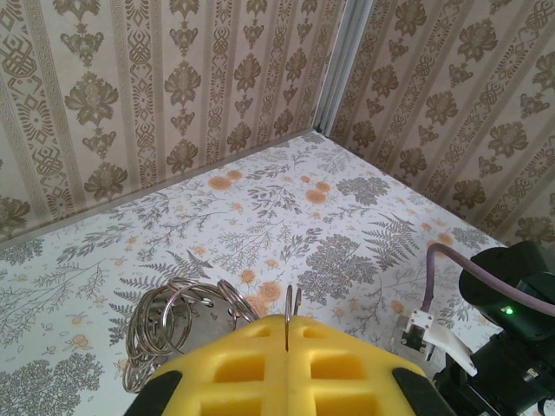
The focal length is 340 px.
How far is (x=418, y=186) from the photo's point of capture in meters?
0.809

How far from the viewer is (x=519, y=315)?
263mm

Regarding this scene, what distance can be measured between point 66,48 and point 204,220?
0.940 feet

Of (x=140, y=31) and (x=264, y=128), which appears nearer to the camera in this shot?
(x=140, y=31)

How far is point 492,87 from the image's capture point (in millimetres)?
632

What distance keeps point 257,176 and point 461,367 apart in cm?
45.7

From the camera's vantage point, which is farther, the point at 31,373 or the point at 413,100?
the point at 413,100

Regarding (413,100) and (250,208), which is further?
(413,100)

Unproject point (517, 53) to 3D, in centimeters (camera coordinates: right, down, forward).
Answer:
(41.8, -27.4, 59.0)

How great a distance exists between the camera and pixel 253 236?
1.766ft

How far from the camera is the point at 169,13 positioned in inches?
18.02

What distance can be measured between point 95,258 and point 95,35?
282 mm

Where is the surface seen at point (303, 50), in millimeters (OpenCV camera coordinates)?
(48, -333, 710)

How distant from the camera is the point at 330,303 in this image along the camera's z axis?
1.541 ft

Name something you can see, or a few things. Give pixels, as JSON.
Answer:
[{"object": "keyring", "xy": [173, 322]}]

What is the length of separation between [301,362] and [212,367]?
18 mm

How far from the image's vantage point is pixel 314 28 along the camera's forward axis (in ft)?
2.278

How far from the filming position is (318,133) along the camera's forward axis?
2.800 feet
